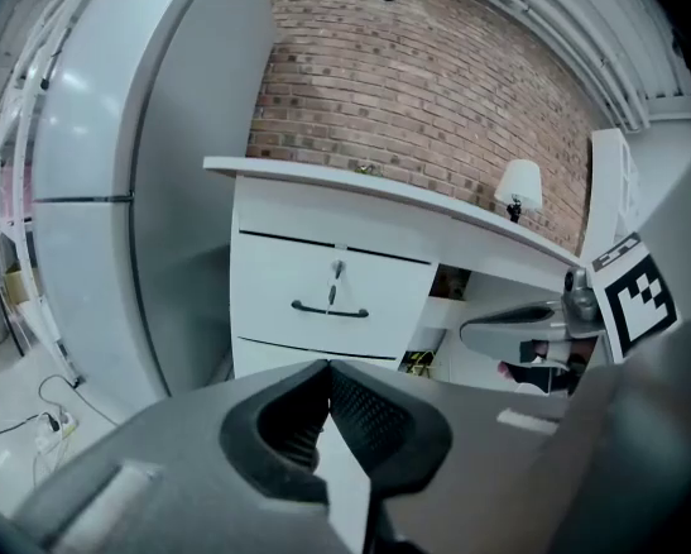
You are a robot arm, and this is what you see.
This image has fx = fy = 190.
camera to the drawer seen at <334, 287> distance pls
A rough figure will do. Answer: 261 millimeters
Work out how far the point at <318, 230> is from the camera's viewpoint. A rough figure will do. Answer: 256 millimeters
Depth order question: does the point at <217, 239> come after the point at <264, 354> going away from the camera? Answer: yes
